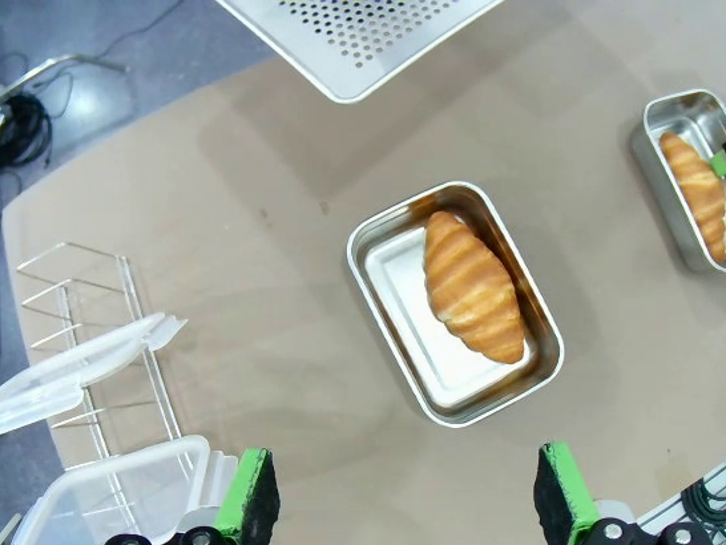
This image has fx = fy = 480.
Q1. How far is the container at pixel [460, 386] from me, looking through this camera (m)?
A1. I'd estimate 0.427 m.

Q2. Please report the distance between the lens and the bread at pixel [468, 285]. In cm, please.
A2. 38.9 cm.

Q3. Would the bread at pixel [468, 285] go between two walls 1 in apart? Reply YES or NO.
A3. NO

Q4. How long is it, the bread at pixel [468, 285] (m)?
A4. Maybe 0.121 m.

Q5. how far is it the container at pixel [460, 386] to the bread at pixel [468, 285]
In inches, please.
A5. Roughly 3.8 in.

